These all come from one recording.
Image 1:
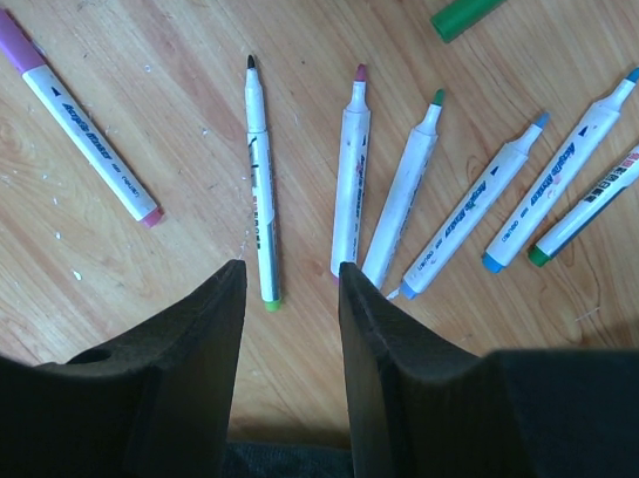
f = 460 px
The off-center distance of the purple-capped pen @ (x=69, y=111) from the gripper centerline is 110 millimeters left.
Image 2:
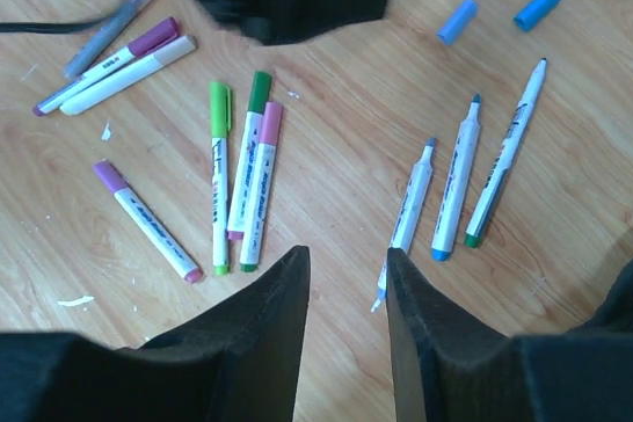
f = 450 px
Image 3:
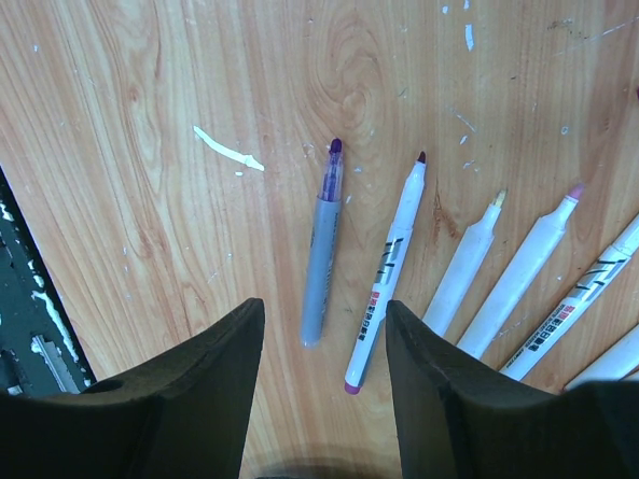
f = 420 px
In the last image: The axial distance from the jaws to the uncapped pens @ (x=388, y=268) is 38 millimeters.
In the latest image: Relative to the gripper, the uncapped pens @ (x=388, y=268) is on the right.
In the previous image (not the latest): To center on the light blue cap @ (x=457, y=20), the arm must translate right.
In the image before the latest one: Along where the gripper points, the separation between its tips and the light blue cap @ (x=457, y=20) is 201 millimeters.
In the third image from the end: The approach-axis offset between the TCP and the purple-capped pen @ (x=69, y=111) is 98 millimeters.
